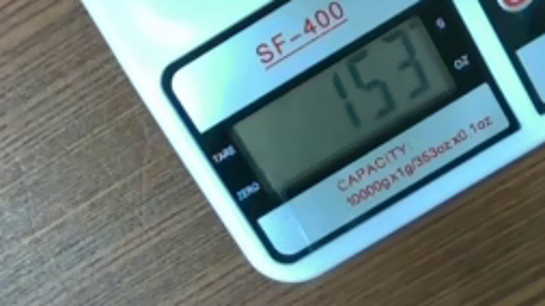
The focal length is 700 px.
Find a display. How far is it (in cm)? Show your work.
Position in the image: (328, 119)
Edges: (253, 165), (438, 51)
Span in the image = sqrt((438 - 253)**2 + (165 - 51)**2) = 217 px
Physical span ~ 5.1 cm
Distance = focal length * physical span / span in the image = 700 * 5.1 / 217 = 16.5 cm
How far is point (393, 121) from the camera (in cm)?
16.6
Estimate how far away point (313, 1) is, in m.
0.159
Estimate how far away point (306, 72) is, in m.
0.163
